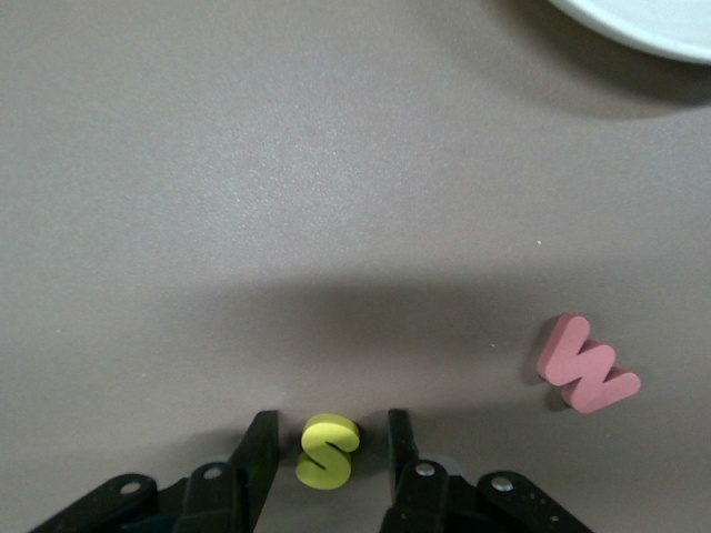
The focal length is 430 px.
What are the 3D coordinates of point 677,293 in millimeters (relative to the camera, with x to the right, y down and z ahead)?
(116, 8, 155)

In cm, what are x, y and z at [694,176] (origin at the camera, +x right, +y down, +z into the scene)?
(12.0, -3.4, 15.2)

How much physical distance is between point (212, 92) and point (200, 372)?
3.83 inches

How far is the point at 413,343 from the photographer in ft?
0.505

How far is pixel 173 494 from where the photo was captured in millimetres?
113

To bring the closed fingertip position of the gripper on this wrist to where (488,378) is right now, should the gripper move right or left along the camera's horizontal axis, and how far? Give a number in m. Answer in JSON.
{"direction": "right", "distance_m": 0.057}

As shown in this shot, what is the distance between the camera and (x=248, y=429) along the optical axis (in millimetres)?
144

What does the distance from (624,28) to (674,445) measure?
146mm

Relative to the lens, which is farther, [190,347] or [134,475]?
[190,347]

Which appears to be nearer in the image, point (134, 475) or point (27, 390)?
point (134, 475)

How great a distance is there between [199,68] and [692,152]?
17.5cm

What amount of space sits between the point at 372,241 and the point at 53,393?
12.5cm

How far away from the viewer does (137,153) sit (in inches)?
5.77

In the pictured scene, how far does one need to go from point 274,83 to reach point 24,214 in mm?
97

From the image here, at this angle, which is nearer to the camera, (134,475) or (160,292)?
(134,475)

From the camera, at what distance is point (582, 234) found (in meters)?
0.153

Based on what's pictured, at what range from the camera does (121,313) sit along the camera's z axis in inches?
5.91

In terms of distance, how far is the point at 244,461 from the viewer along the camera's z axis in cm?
12.4

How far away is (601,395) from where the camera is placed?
15.0 centimetres

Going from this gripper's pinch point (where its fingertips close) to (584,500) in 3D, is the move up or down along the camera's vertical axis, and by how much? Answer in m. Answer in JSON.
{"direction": "down", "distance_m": 0.024}

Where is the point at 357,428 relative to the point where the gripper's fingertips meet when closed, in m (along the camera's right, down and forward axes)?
(0.010, -0.006, -0.011)

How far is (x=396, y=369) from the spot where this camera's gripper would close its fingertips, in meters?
0.037

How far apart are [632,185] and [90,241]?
0.192 m

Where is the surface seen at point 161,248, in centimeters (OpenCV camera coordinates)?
(-6.8, -0.8, 14.9)

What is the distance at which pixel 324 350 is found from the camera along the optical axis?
0.153 m
